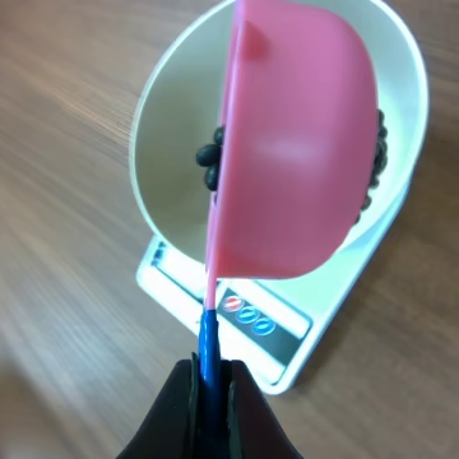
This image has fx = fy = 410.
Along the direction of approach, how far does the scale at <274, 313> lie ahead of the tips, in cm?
16.3 centimetres.
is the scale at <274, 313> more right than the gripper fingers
Yes.
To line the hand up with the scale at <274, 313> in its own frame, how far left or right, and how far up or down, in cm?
4.2 centimetres right and 10.0 centimetres down.
